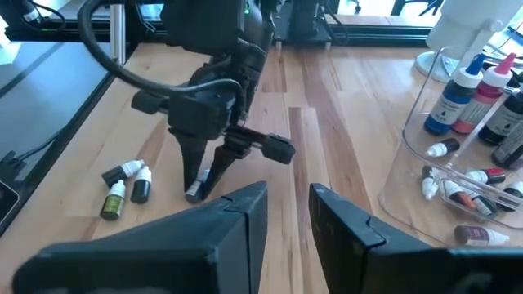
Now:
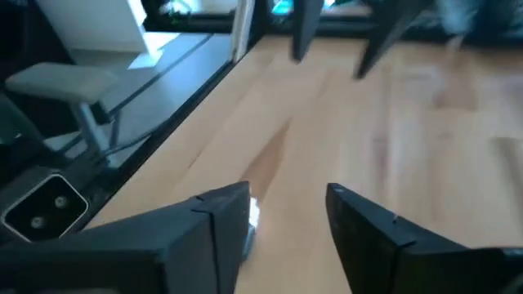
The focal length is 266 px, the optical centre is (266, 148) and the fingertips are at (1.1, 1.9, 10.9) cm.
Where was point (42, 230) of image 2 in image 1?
out of view
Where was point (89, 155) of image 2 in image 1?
[9, 160]
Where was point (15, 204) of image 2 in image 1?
out of view
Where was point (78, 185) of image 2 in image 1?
[7, 183]
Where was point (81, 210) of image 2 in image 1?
[14, 200]
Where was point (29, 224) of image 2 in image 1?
out of view
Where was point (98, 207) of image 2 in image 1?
[25, 198]
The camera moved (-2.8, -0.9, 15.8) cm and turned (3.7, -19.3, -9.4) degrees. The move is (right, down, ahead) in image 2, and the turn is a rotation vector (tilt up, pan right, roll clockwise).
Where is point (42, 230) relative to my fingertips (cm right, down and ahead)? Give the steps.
Same point in image 1: out of view, so can't triangulate
Depth by eye ~ 18.9 cm
Right of the camera ~ -16.1 cm
Down from the camera ~ 5.9 cm
From the fingertips = (right, down, depth) - fingertips = (-16.1, 5.9, 18.9) - (1.1, 1.9, 10.9) = (-17.2, 4.0, 8.0) cm
Is that point where the fingertips would close? no
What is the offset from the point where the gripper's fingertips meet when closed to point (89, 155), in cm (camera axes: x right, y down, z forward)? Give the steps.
Same point in image 1: (9, 160)
Lens distortion: small
With the camera's turn undone = (9, 160) rotated by (-3.7, 19.3, 9.4) degrees = (143, 146)
Parallax in x = 143 - 89 = 54 px
Pixels from centre = 143 - 266 = -123 px
Depth = (focal length * move right - pixels from centre * move ahead) / parallax = (266 * (-2.8) - (-123) * 15.8) / 54 = (-744.8 - (-1943.4)) / 54 = 1198.6 / 54 = 22.2 cm
Right of the camera = (x - centre x) * depth / focal length = (89 - 266) * 22.2 / 266 = -14.8 cm
Down from the camera = (y - centre y) * depth / focal length = (155 - 148) * 22.2 / 266 = 0.6 cm
From the fingertips = (right, down, depth) - fingertips = (-14.8, 0.6, 22.2) - (1.1, 1.9, 10.9) = (-15.9, -1.3, 11.3) cm
Is that point where the fingertips would close? no
